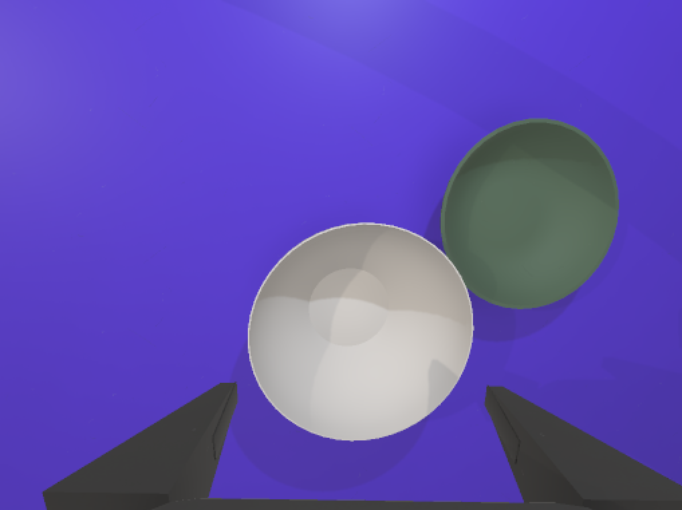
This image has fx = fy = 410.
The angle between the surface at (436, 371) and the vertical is 23°.
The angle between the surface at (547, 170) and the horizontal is 33°.
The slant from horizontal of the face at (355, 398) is 56°.
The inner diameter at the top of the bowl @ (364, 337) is 15.8 cm.
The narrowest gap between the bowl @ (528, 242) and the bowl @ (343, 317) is 1.4 cm.
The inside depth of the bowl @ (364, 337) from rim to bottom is 6.8 cm.
